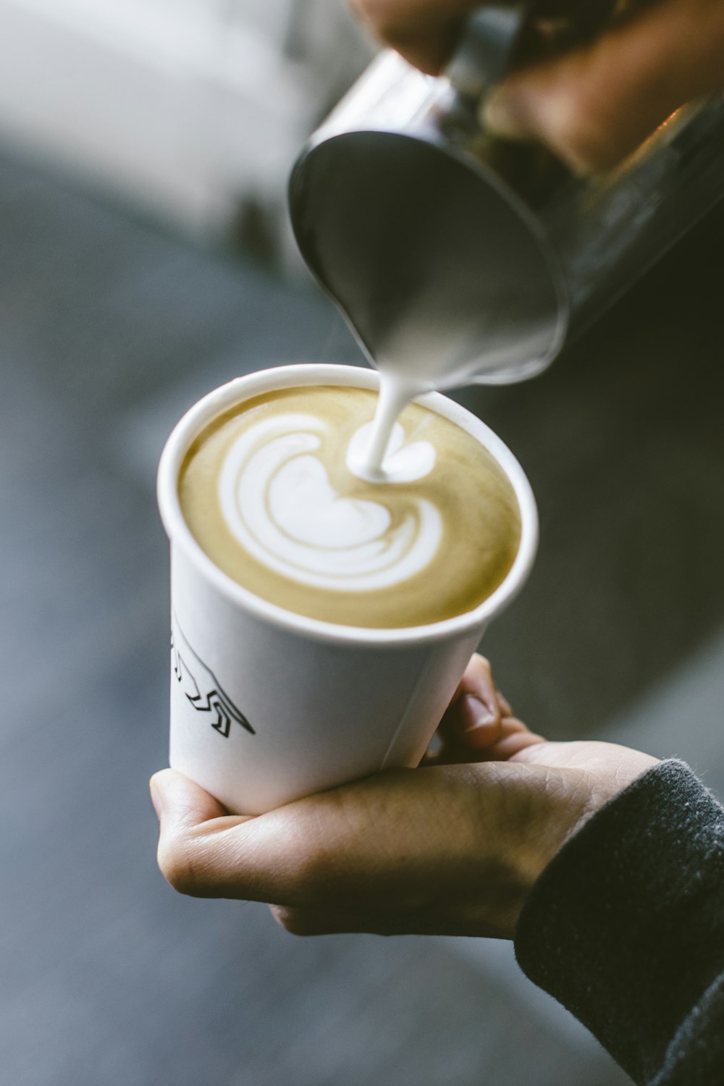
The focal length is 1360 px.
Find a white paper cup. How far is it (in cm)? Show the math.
Position in the image: (302, 667)
Edge pixels: (263, 810), (373, 373)
Apparent span = √((373 − 263)² + (810 − 373)²) = 451 px
Physical span ≈ 10.3 cm
Depth = focal length × physical span ÷ apparent span = 1360 × 10.3 ÷ 451 = 31.1 cm
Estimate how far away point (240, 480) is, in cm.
31.9
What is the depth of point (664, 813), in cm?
34.0
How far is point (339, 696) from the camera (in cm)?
30.2
